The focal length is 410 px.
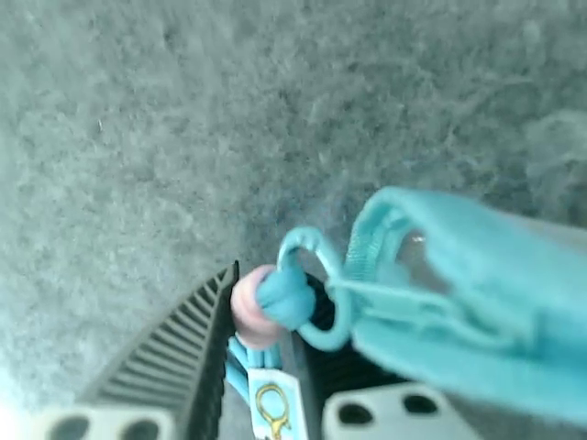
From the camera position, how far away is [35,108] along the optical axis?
162 mm

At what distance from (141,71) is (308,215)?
83 mm

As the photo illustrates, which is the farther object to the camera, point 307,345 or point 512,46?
point 512,46

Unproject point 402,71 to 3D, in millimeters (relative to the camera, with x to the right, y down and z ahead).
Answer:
(38, -53, 145)

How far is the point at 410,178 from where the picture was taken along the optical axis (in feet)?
0.48

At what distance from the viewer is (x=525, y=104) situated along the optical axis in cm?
14.0

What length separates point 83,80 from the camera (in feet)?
0.52

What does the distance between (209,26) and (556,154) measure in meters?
0.13

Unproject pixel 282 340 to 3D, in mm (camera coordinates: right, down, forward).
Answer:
(-3, 31, 109)

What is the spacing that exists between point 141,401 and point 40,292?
0.11 meters

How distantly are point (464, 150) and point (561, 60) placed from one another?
1.67 inches

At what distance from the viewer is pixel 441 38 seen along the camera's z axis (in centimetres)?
14.3

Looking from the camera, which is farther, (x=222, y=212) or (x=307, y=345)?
(x=222, y=212)

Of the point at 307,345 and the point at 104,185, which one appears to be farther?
the point at 104,185

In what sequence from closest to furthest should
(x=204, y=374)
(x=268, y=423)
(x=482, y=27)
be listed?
1. (x=204, y=374)
2. (x=268, y=423)
3. (x=482, y=27)

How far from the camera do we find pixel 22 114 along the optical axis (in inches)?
6.41

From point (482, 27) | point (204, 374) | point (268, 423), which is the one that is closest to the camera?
point (204, 374)

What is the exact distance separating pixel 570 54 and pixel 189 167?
0.14 meters

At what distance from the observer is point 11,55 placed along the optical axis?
0.16 m

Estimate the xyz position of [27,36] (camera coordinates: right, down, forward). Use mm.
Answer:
(-104, -73, 161)

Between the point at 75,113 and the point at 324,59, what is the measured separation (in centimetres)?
9.7

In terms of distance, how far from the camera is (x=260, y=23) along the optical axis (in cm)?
15.0

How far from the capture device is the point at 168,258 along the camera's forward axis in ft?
0.52
